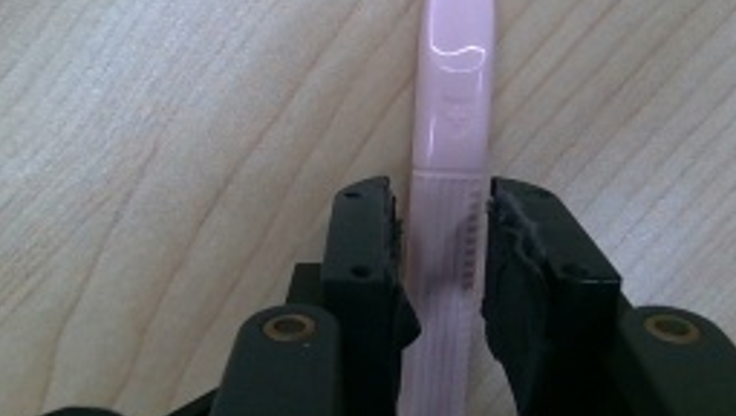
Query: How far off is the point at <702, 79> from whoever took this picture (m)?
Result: 0.111 m
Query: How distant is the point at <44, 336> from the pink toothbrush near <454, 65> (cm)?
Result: 8.8 cm
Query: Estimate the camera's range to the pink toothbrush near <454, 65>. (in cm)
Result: 10.5 cm
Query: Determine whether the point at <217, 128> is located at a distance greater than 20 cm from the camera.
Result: no
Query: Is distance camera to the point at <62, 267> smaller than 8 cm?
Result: no
